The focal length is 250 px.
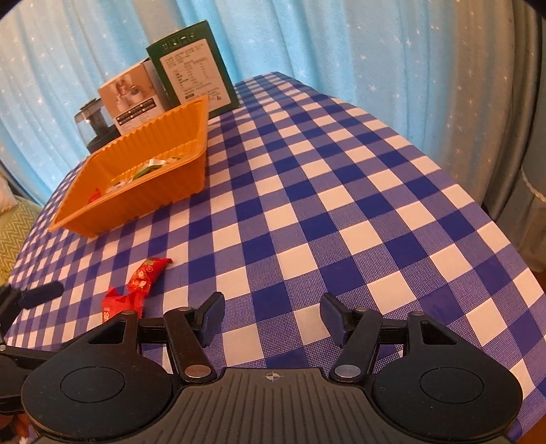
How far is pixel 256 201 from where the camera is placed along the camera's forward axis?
10.46 inches

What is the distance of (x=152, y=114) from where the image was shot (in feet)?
1.65

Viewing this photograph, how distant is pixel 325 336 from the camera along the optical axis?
0.519 feet

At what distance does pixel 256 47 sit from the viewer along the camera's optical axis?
1.974ft

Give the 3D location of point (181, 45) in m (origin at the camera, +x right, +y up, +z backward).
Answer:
(-0.168, 0.353, -0.354)

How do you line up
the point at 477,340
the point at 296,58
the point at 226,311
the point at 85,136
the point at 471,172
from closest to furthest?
the point at 477,340 → the point at 226,311 → the point at 85,136 → the point at 296,58 → the point at 471,172

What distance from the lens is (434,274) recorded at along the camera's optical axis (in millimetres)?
160

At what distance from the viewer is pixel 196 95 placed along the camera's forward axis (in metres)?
0.43

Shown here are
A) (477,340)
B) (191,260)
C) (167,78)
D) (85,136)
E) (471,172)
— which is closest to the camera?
(477,340)

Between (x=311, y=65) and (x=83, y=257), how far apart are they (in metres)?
0.80

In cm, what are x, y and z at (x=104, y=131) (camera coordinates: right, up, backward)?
(-44.5, 27.7, -53.4)

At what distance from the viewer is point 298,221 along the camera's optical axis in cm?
23.2

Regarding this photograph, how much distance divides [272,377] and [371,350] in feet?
0.10

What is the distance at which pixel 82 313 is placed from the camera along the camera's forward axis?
23.2cm

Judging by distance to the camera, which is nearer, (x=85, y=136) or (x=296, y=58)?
(x=85, y=136)

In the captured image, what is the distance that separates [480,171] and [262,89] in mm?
980

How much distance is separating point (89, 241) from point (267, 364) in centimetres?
32.9

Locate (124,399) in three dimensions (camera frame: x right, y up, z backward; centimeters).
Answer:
(-3.3, -3.7, -4.1)

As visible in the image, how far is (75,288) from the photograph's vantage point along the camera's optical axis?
0.862 ft

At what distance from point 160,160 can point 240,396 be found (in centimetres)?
44.0

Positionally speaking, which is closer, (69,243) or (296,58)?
(69,243)

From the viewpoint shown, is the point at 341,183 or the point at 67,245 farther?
the point at 67,245
